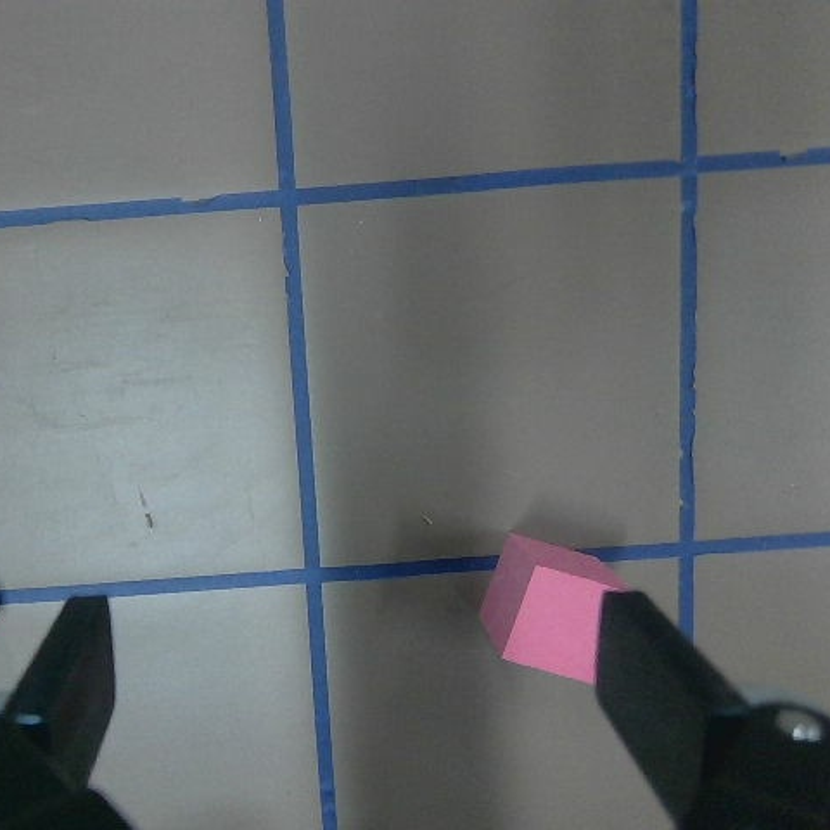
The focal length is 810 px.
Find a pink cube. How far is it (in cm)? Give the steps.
Pixel: (542, 606)
Opposite edges: (530, 664), (570, 550)
Apparent span = sqrt((570 - 530)**2 + (664 - 550)**2) = 121 px
Actual span ~ 7.4 cm
Distance from the camera = focal length * actual span / apparent span = 810 * 7.4 / 121 = 49.5 cm
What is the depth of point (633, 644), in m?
0.129
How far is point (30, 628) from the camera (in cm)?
52.5
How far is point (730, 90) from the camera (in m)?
0.471
